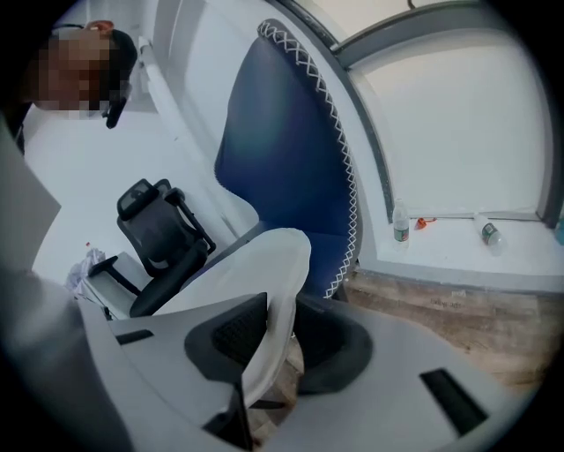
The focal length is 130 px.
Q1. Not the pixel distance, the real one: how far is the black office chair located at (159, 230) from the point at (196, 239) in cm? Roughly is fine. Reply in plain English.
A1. The real-world distance between the black office chair located at (159, 230) and the point at (196, 239) is approximately 28 cm.

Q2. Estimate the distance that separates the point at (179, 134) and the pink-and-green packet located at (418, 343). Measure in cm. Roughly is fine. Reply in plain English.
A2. I'd need a view that shows the pink-and-green packet, and this one doesn't.

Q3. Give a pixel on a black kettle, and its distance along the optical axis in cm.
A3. I can't see the black kettle here.

